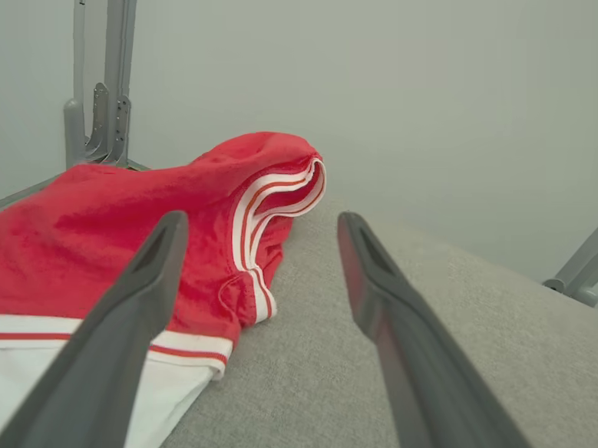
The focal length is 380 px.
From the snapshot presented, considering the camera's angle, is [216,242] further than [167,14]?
No

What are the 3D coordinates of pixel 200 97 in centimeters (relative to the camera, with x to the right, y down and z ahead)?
(-18.1, -23.5, 66.8)

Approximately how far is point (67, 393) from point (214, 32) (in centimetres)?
66.6

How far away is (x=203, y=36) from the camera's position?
616mm

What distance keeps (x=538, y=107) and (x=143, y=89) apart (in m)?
0.66

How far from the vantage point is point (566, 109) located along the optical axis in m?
0.56

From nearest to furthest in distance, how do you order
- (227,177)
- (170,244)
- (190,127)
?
1. (170,244)
2. (227,177)
3. (190,127)

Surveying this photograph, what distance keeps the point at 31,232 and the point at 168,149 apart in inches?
21.25

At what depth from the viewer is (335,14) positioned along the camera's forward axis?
0.56 m

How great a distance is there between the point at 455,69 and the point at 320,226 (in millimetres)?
355

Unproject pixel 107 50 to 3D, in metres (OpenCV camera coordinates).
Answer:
(-0.358, -0.328, 0.646)

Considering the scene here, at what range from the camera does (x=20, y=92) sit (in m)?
0.51

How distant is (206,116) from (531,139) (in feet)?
1.75

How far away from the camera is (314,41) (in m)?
0.58

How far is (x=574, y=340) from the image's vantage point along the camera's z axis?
1.184ft

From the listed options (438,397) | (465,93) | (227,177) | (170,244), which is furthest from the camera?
(465,93)

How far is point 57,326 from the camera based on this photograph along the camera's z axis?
198 millimetres

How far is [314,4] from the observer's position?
558 millimetres

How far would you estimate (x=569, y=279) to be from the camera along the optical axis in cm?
70.0

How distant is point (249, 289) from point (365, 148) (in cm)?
46.3

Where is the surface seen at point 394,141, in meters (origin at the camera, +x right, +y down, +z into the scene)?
(0.157, -0.137, 0.637)

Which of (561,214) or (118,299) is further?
(561,214)

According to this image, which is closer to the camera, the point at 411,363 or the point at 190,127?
the point at 411,363
